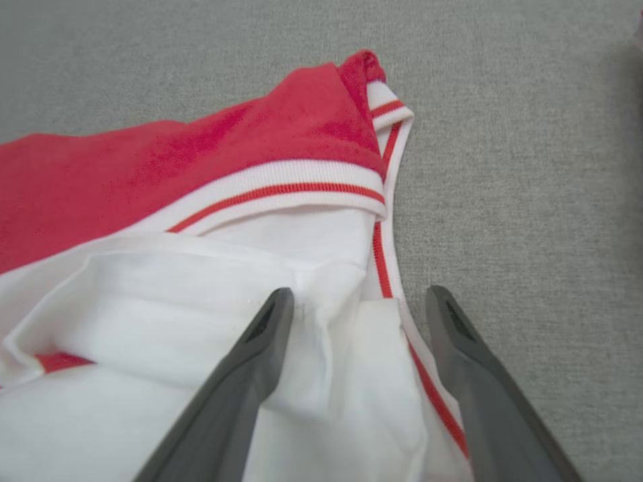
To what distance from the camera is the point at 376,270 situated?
114 mm

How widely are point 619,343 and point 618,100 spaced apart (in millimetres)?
106

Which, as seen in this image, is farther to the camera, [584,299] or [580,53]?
[580,53]

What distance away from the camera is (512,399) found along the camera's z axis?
61mm

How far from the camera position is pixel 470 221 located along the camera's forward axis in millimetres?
122

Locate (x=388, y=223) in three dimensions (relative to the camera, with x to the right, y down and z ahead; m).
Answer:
(0.025, -0.006, 0.122)

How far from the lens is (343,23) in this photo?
0.18 m

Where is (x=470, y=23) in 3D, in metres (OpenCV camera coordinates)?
(0.076, -0.111, 0.168)

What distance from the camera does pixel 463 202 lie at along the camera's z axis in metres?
0.12

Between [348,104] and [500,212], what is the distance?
0.07 metres

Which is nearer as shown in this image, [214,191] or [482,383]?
[482,383]

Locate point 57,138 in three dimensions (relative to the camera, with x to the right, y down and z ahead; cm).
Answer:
(-12.4, -4.8, 16.9)

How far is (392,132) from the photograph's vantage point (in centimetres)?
14.3

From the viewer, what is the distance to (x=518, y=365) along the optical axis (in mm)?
99

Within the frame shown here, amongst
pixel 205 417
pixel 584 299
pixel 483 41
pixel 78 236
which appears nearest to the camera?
pixel 205 417

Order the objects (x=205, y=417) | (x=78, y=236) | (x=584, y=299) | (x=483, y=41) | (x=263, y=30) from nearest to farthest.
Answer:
(x=205, y=417) → (x=584, y=299) → (x=78, y=236) → (x=483, y=41) → (x=263, y=30)

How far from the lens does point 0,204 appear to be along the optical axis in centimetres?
15.1

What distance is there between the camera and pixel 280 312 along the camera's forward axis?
9.1 cm

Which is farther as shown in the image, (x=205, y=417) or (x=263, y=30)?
(x=263, y=30)

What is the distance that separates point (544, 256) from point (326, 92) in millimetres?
100

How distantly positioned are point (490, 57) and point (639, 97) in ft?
0.22

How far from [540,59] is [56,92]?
25.7 cm

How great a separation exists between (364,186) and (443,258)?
0.129 feet
